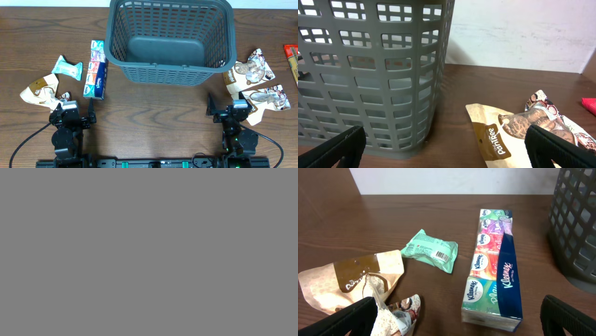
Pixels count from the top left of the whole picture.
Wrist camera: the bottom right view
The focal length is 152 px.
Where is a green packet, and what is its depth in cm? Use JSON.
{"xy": [429, 250], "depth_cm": 29.6}
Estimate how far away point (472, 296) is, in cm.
19.9
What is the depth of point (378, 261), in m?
0.282
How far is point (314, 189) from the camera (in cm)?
49.2
